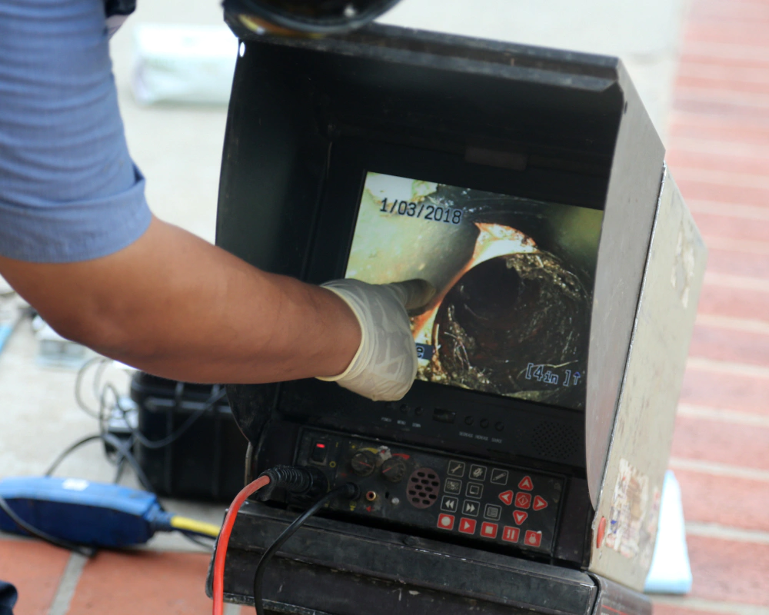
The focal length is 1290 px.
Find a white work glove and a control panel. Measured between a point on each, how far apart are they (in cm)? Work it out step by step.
White work glove: at (382, 336), depth ~ 104.6 cm
Control panel: at (438, 490), depth ~ 111.4 cm
Gap across the image ~ 14.3 cm
Depth gap = 111.4 - 104.6 = 6.8 cm
Straight-line distance = sqrt(gap across the image**2 + depth gap**2) = sqrt(14.3**2 + 6.8**2) = 15.8 cm
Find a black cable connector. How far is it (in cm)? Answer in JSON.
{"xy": [294, 482], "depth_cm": 109.0}
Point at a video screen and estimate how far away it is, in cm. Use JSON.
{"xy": [486, 283], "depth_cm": 113.9}
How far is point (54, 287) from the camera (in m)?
0.83
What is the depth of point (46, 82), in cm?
79.9
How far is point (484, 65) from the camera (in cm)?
89.8
